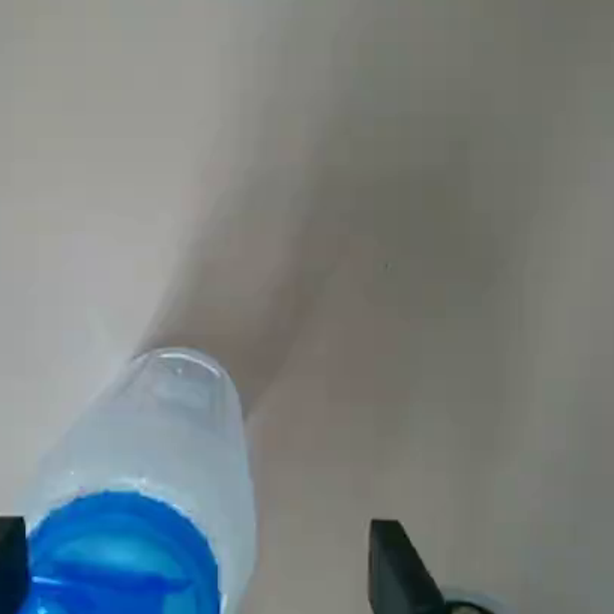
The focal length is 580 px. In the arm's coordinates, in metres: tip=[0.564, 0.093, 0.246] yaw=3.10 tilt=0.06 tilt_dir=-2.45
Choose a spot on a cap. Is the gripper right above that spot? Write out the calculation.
Cap: at (110, 598)
Spot straight below the gripper: (204, 476)
Error right in the image ≈ -0.024 m
Error up in the image ≈ -0.018 m
Image right, in the arm's axes = (cos(yaw), sin(yaw)) = (cos(3.10), sin(3.10)) = (-0.999, 0.042)
Image up, in the arm's axes = (-sin(yaw), cos(yaw)) = (-0.042, -0.999)
Move = error right × image right + error up × image up = -0.024 × (-0.999, 0.042) + (-0.018) × (-0.042, -0.999) = (0.025, 0.017) m
New position = tip + move = (0.564, 0.093) + (0.025, 0.017) = (0.589, 0.110) m
Distance to move = √(0.025² + 0.017²) = 0.030 m
Lined up (within 0.02 m)? 0.030 ≥ 0.02, so no
